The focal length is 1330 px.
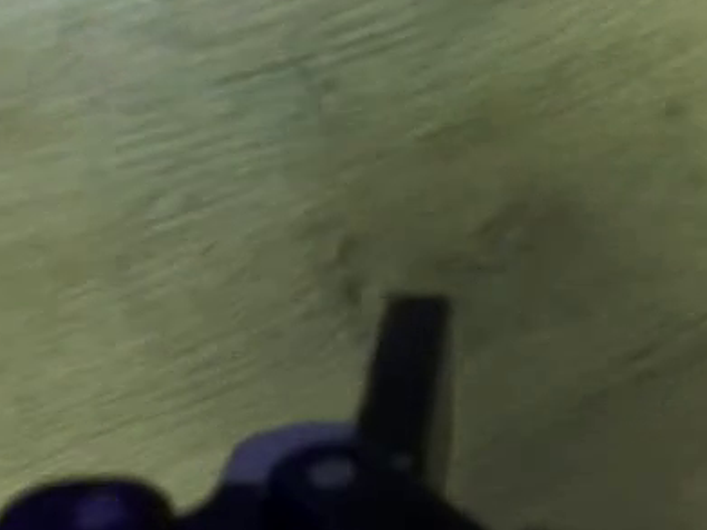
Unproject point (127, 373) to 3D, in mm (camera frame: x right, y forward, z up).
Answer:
(-52, 322, -25)

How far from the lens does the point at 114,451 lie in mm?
325

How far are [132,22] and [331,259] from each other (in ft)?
0.23

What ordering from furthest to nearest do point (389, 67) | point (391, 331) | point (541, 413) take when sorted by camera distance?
point (541, 413) > point (389, 67) > point (391, 331)

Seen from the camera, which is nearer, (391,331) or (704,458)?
(391,331)

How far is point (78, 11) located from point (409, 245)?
9.1 cm

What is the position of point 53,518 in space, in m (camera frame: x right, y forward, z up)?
(-0.024, 0.114, -0.021)

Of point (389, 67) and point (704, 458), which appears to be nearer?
point (389, 67)

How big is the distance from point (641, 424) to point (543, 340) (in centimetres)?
3.5

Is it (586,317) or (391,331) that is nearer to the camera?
(391,331)

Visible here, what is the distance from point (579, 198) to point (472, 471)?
0.07 meters

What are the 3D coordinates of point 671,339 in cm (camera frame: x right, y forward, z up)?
(8.0, 32.8, -1.9)

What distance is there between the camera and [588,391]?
0.33 meters

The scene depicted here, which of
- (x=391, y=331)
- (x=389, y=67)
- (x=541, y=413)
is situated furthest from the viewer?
(x=541, y=413)

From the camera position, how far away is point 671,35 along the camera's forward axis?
31.0 cm

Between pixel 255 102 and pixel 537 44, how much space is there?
2.64 inches

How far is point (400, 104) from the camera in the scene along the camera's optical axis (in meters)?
0.31

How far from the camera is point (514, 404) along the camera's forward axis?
330 millimetres

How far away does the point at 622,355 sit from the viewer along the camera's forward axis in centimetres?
32.8

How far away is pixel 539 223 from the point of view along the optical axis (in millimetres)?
319

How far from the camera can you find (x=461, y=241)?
1.047 ft

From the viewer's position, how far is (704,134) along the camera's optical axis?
1.038ft
